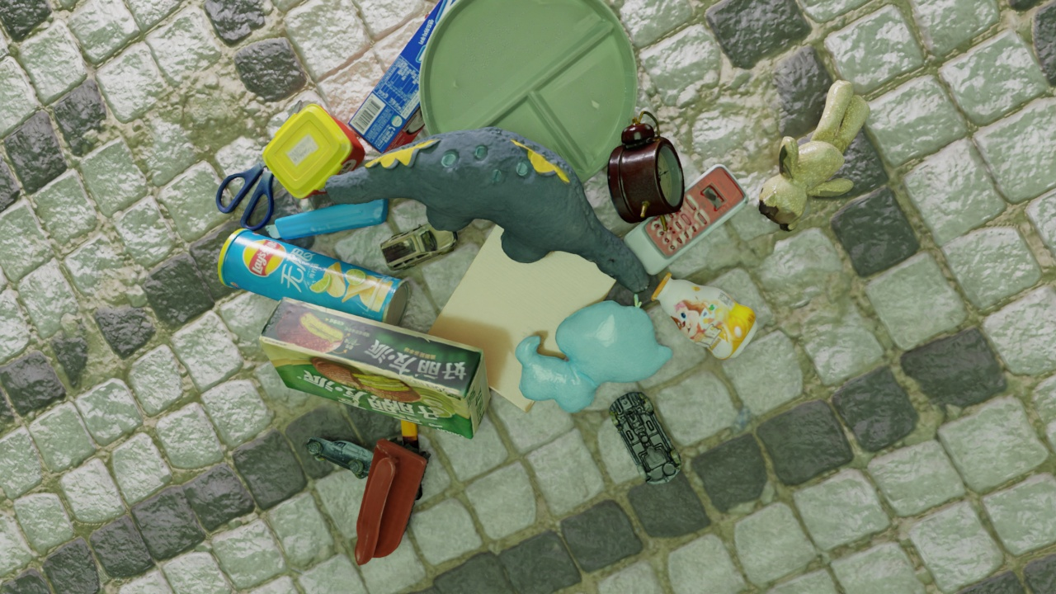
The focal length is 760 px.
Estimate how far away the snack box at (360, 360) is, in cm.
83.9
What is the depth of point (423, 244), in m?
0.849
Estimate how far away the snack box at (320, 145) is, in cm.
85.6
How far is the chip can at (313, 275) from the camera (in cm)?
87.4
